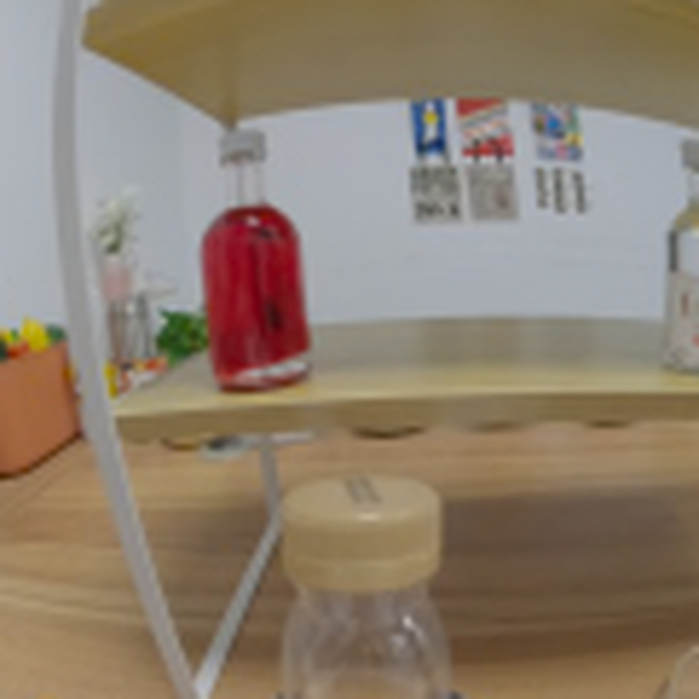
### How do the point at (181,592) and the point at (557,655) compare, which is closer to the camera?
the point at (557,655)

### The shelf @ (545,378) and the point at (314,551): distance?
around 0.116 m

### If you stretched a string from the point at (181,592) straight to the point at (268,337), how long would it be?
around 0.227 m

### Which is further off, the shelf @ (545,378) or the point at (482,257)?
the point at (482,257)

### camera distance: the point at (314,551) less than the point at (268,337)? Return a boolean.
true

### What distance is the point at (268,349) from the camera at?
around 0.180 m

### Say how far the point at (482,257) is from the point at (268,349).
around 1.866 m

